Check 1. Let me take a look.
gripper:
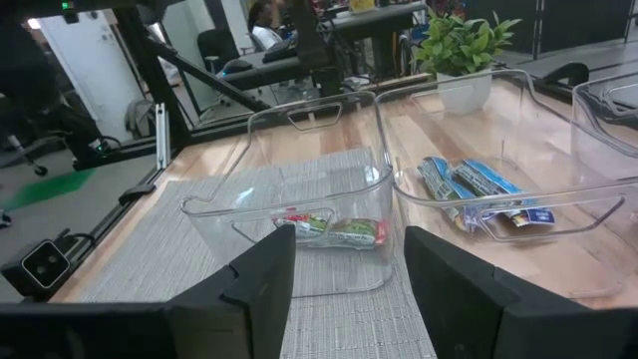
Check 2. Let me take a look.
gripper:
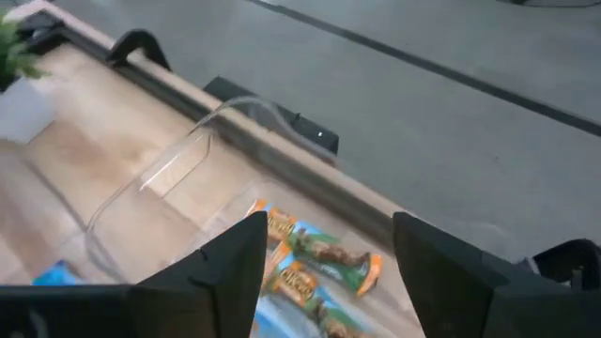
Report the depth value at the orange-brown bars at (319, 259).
0.30m
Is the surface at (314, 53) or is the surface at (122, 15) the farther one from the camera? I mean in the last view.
the surface at (122, 15)
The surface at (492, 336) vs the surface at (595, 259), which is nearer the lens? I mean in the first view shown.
the surface at (492, 336)
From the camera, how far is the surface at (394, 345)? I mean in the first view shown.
0.24m
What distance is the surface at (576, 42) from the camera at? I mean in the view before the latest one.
3.55m
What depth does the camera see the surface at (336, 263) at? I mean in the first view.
0.32m
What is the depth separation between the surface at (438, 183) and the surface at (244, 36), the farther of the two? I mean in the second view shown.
0.62m
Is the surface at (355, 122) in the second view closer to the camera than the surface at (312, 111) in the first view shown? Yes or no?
no
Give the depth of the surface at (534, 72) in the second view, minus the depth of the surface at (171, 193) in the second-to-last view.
1.01m
